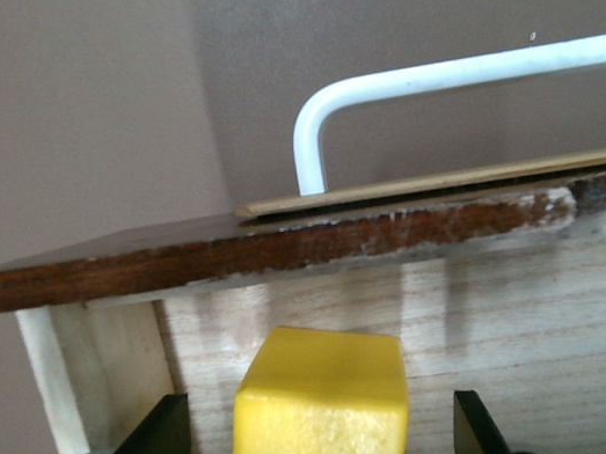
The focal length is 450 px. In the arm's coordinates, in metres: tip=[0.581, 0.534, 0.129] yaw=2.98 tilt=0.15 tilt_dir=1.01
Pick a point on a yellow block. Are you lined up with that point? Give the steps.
Yellow block: at (320, 425)
Going straight down, the gripper lands at: (322, 400)
Gap right in the image ~ 0.006 m
Gap up in the image ~ 0.022 m (measured in the arm's xy plane; from this camera angle, the point appears below the landing spot)
Image right, in the arm's axes = (cos(yaw), sin(yaw)) = (cos(2.98), sin(2.98)) = (-0.987, 0.161)
Image up, in the arm's axes = (-sin(yaw), cos(yaw)) = (-0.161, -0.987)
Move = gap right * image right + gap up * image up = 0.006 * (-0.987, 0.161) + 0.022 * (-0.161, -0.987) = (-0.009, -0.021) m
New position = tip + move = (0.581, 0.534) + (-0.009, -0.021) = (0.572, 0.513) m
Length of the move = sqrt((-0.009)**2 + (-0.021)**2) = 0.023 m
Lined up (within 0.02 m)? 0.023 >= 0.02, so no
